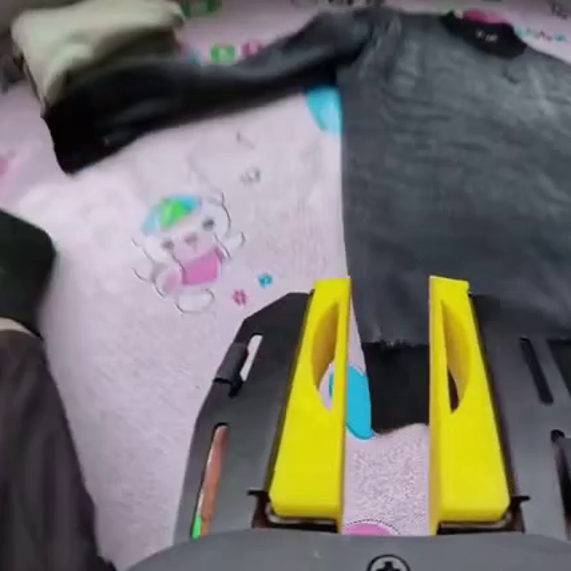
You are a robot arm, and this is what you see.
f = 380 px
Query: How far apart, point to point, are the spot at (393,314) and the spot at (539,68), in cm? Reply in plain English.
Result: As the crow flies, the spot at (393,314) to the spot at (539,68) is 68.4 cm.
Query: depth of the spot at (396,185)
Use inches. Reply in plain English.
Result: From where the picture was taken, the spot at (396,185) is about 18.9 in away.
